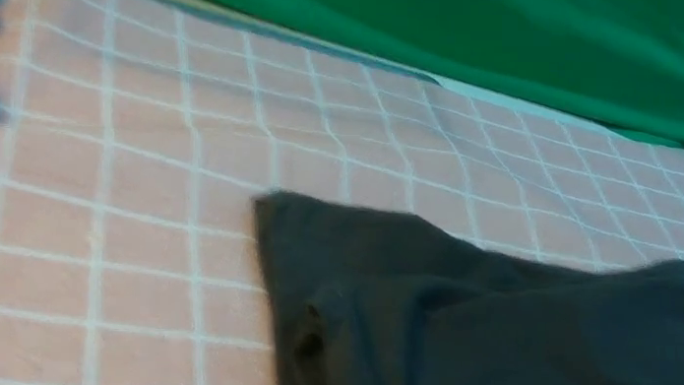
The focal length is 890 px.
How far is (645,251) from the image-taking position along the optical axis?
2.170 ft

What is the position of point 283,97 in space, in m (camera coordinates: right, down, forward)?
(-0.040, -0.066, 0.638)

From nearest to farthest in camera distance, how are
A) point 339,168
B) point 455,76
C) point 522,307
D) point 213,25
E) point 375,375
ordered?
point 375,375
point 522,307
point 339,168
point 213,25
point 455,76

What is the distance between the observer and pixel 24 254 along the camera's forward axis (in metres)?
0.440

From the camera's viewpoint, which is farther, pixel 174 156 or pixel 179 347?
pixel 174 156

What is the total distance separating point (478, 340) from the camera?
0.469 m

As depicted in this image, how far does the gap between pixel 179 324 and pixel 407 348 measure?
0.367 ft

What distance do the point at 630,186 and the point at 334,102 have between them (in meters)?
0.270

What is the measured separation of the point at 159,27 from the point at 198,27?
0.031 m

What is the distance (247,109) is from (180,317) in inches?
7.95

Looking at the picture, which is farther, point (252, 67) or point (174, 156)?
point (252, 67)

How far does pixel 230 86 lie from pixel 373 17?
0.159m

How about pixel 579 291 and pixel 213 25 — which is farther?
pixel 213 25

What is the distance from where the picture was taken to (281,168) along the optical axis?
0.558m

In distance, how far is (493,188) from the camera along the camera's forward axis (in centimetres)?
64.1

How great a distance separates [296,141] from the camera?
58.8 centimetres

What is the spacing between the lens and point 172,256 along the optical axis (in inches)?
18.69

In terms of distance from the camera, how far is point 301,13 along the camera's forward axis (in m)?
0.710

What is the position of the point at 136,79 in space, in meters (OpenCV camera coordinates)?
(-0.130, -0.071, 0.589)

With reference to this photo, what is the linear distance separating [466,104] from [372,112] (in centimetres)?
11.2

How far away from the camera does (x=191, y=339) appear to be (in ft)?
1.427

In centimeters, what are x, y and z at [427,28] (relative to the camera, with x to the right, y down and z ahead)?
(7.1, -13.5, 73.8)

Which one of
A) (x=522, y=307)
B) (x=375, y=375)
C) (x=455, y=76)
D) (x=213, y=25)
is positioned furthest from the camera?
(x=455, y=76)
